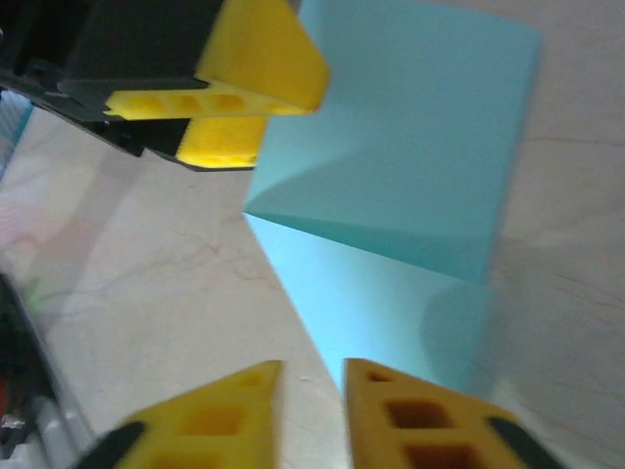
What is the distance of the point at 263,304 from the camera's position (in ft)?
0.652

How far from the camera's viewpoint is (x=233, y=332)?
0.206 m

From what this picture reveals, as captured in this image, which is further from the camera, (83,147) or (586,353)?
(83,147)

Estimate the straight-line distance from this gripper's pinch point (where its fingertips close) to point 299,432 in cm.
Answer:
9.3

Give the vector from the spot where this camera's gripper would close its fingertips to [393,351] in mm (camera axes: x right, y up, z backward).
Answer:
(30, -8, -50)

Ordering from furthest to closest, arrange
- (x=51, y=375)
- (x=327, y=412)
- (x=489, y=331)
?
(x=51, y=375)
(x=327, y=412)
(x=489, y=331)

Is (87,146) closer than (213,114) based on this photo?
No

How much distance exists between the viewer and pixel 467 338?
13.8 centimetres

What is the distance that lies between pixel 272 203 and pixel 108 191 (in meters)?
0.236

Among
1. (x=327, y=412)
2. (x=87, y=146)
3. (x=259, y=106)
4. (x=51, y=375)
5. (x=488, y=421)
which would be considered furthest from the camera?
(x=87, y=146)

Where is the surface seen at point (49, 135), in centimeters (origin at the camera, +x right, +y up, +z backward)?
(-29.5, 11.5, -43.3)

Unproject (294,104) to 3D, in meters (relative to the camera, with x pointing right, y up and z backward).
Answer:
(-0.004, 0.038, -0.110)

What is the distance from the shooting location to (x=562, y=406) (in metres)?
0.120

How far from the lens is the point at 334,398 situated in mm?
164

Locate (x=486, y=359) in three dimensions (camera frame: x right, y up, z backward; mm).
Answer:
(63, -44, -135)

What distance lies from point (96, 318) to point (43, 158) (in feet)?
0.814

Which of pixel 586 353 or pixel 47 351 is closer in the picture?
pixel 586 353

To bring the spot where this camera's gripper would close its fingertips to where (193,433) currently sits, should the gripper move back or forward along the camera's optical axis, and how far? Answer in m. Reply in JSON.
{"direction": "back", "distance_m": 0.021}

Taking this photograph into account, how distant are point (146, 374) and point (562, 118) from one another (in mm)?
253

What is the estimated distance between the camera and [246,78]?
0.098 meters

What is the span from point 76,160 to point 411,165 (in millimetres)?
355

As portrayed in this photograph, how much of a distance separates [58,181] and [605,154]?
0.441 metres

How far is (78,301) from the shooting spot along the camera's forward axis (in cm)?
30.7

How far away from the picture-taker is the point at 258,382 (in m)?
0.079

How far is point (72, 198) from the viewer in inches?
14.10

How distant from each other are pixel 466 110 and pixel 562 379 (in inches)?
3.96

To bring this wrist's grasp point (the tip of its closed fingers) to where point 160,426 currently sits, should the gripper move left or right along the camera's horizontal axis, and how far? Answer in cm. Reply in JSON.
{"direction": "left", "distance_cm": 2.6}
